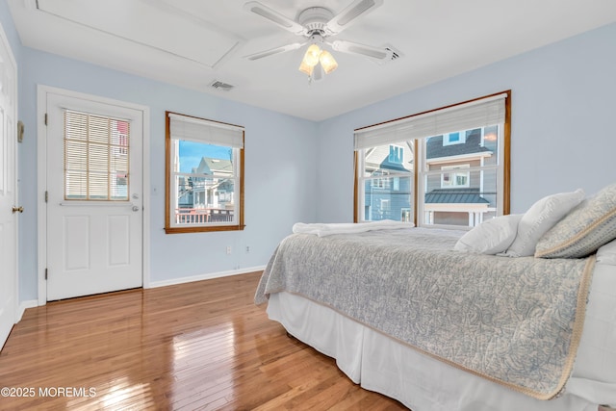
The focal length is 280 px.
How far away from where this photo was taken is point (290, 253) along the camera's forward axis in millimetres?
2105

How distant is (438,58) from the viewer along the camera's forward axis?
2775mm

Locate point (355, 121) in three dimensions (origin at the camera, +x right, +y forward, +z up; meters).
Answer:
(0.73, 4.30, 1.27)

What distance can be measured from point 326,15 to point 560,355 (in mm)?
2294

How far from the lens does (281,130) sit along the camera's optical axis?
450 cm

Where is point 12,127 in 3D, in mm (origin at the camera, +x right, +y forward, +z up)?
(-2316, 2221, 612)

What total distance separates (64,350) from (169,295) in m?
1.17

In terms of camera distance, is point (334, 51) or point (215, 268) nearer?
point (334, 51)

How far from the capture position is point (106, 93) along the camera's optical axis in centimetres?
305

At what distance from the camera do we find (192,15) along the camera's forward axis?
2.16 m

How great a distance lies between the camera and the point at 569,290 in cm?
92

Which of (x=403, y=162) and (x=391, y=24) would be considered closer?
(x=391, y=24)

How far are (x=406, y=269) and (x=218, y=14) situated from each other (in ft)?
7.36

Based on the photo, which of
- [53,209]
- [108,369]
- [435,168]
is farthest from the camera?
[435,168]

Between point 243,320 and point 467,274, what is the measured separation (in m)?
1.88

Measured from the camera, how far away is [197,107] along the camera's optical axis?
3.66m

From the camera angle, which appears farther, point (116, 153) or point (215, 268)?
point (215, 268)

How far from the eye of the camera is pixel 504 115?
9.16ft

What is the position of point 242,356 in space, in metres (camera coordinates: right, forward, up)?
(-0.43, 1.83, -0.98)

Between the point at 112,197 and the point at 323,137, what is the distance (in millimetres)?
3191

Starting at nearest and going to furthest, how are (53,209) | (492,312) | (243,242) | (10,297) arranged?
(492,312), (10,297), (53,209), (243,242)

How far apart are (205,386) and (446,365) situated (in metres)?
1.23

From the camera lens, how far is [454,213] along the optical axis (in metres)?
3.29
